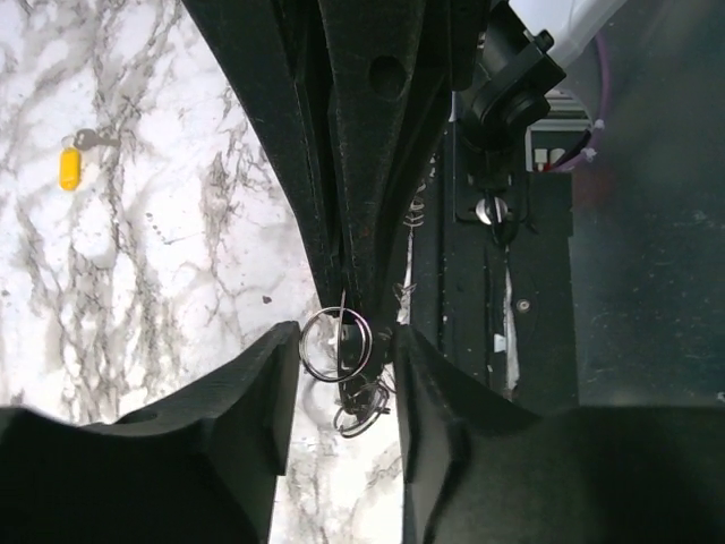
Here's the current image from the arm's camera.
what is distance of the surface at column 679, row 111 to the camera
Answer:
I'd say 453 millimetres.
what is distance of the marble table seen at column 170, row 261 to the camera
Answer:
I'd say 451 millimetres.
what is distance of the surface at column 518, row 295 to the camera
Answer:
I'd say 423 millimetres.
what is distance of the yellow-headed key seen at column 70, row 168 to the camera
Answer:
I'd say 478 millimetres.
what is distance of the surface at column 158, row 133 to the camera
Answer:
I'd say 482 millimetres.
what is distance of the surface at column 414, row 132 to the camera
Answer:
I'd say 127 millimetres.
